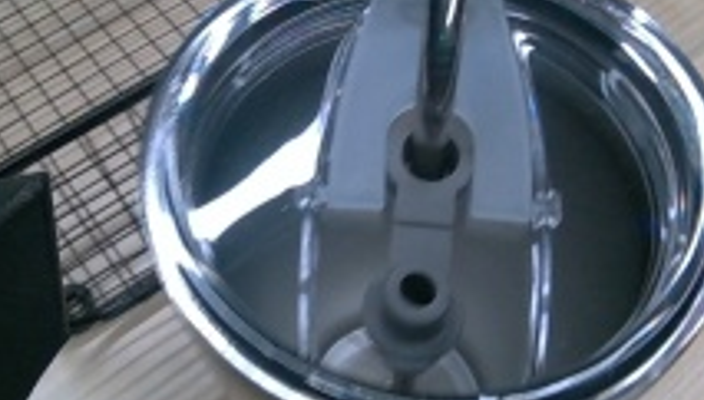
distance camera the spot at x=156, y=21
Answer in cm.
Answer: around 34.0cm
depth of the spot at x=702, y=365
Answer in cm.
Answer: around 25.1cm
Range to the spot at x=114, y=309, in cm?
Answer: around 26.1cm
Quick one: depth of the spot at x=120, y=223, in cm?
Answer: around 28.2cm
Can you measure the spot at x=114, y=309 to the spot at x=656, y=11, in cm?
Answer: around 27.9cm
